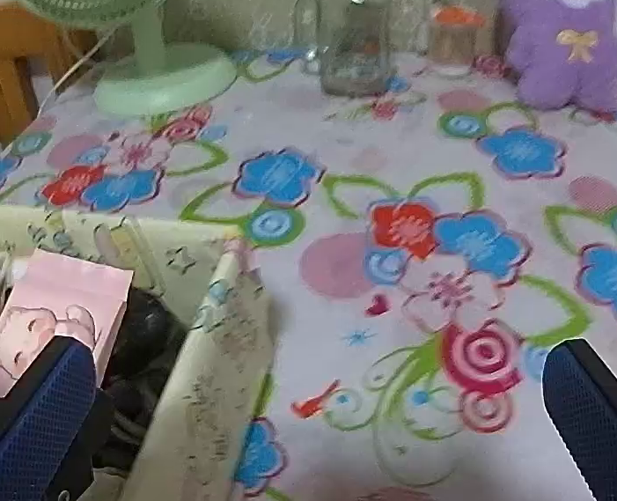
The image puts the surface at 527,417 at a depth of 263 millimeters.
The image puts the surface at 609,323 at a depth of 303 millimeters.
The image puts the surface at 560,199 at a depth of 400 millimeters.
The image puts the surface at 71,322 at a depth of 150 millimeters.
The image puts the surface at 8,83 at a depth of 722 millimeters.
The image puts the surface at 474,246 at a depth of 366 millimeters.
Relative to the camera, the surface at 3,102 sits at a depth of 749 millimeters.
Between the surface at 609,323 and the surface at 527,417, the distance is 93 millimeters.
